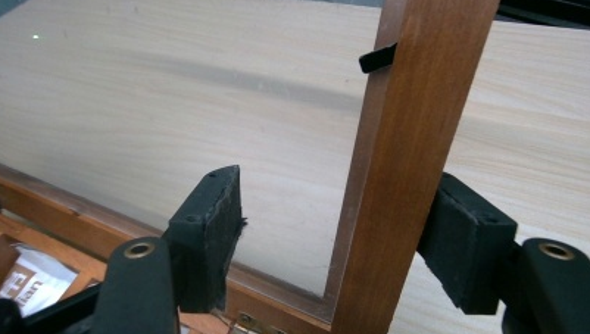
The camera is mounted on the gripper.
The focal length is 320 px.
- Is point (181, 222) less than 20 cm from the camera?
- Yes.
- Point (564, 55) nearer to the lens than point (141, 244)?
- No.
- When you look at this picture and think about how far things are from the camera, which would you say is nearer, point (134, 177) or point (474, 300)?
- Point (474, 300).
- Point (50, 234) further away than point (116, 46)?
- No.
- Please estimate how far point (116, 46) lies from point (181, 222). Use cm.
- 36.6 cm.
